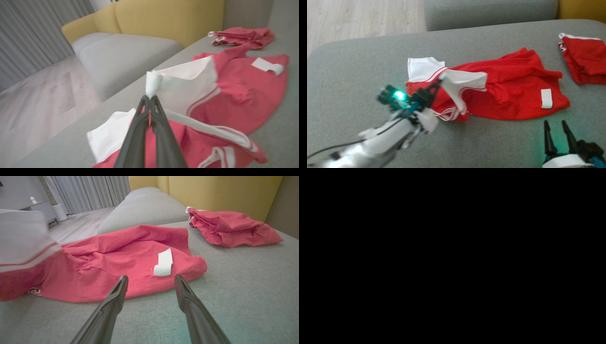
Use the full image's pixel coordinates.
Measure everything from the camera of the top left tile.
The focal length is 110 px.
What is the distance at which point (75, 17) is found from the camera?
2764 millimetres

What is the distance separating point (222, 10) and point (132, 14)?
74.3cm

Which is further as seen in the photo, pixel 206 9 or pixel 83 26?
pixel 83 26

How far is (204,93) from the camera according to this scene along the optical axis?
0.522ft

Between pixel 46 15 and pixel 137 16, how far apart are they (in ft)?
9.442

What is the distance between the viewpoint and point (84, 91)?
1249 millimetres

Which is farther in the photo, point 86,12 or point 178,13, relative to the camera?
point 86,12

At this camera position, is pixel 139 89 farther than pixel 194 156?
Yes

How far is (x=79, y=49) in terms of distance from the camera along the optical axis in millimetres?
1499

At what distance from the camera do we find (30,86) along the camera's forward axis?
200.1 centimetres

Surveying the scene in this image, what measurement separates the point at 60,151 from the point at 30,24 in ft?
11.783

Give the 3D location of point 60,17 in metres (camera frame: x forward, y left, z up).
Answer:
(2.607, 2.126, 1.724)

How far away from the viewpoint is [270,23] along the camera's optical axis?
644mm

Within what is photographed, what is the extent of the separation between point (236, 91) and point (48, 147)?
17.85 inches

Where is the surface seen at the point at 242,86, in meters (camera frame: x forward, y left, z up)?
(0.207, -0.173, 0.005)

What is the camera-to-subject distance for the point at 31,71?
267.6 centimetres

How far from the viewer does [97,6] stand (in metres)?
2.536
